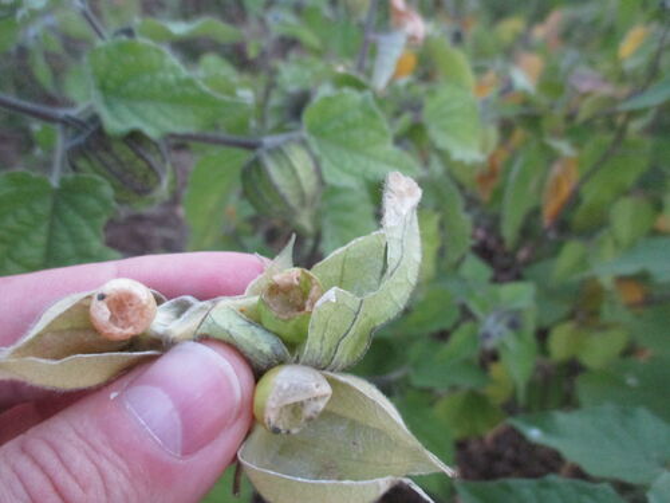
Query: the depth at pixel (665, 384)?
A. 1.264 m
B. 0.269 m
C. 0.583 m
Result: B
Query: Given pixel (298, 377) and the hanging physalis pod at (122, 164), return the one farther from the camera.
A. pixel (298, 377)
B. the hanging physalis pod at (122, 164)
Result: B
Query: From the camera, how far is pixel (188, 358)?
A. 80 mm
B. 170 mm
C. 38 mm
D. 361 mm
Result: B
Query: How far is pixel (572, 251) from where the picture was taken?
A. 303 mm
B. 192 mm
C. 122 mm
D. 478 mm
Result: A
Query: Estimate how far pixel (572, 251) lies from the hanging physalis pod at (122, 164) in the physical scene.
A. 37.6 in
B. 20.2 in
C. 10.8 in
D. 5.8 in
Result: D
